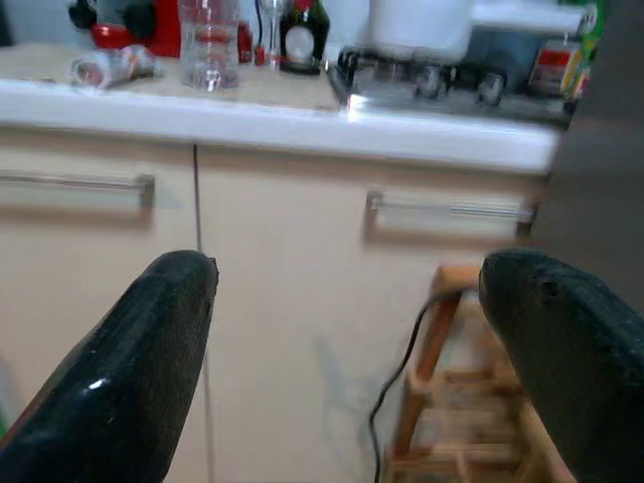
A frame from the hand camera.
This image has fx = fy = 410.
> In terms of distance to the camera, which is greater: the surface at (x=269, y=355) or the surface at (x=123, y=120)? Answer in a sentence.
Given the surface at (x=269, y=355) and the surface at (x=123, y=120), the farther one from the lens is the surface at (x=269, y=355).
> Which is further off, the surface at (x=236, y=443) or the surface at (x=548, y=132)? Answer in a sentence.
Of the two, the surface at (x=236, y=443) and the surface at (x=548, y=132), the farther is the surface at (x=236, y=443).
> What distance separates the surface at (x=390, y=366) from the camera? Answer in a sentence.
Along the camera's viewing axis, the surface at (x=390, y=366) is 58 centimeters out.
